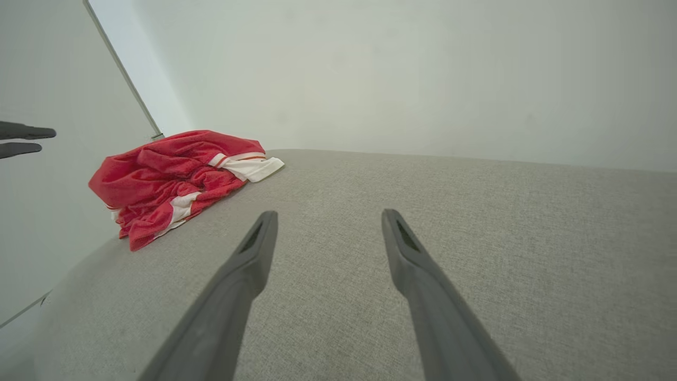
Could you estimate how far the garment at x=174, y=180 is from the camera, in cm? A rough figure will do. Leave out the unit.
38
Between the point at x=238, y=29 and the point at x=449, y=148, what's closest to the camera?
point at x=449, y=148
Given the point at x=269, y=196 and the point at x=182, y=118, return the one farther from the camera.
point at x=182, y=118
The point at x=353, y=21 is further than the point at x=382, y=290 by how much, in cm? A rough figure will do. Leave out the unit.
31
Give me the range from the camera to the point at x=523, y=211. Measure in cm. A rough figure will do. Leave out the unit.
23
